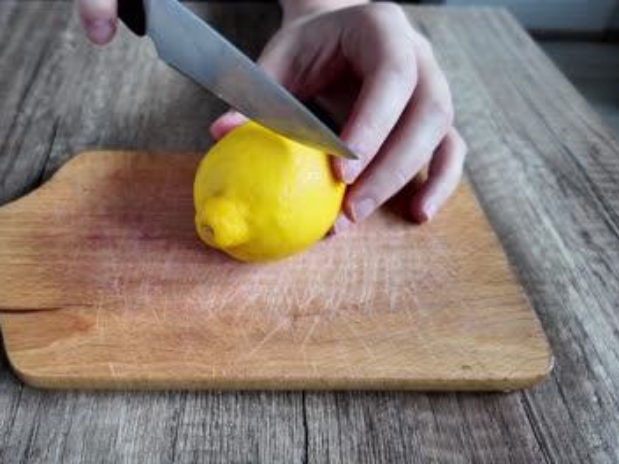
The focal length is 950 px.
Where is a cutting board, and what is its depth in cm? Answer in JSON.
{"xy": [210, 304], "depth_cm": 43.4}
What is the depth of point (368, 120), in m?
0.455
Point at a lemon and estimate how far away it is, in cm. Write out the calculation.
Position in the image: (264, 195)
Edge pixels: (194, 190), (342, 201)
Size in pixels = √((342 − 194)² + (201 − 190)²) = 148 px
Physical size ≈ 6.6 cm
Depth = focal length × physical size / size in pixels = 950 × 6.6 / 148 = 42.4 cm
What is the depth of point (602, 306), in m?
0.447
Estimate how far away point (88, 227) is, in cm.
47.3
